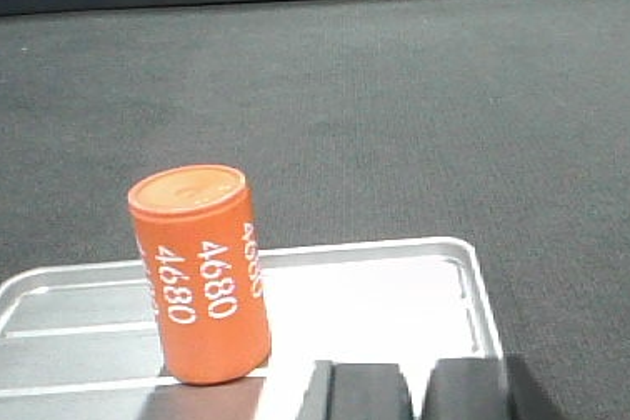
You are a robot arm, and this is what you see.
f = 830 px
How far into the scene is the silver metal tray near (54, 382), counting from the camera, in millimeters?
348
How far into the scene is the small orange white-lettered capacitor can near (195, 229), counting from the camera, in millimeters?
314
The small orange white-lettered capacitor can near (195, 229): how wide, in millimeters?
43
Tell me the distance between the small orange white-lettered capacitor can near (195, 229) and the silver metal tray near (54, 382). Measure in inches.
3.9
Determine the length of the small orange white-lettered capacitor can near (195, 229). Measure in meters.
0.089
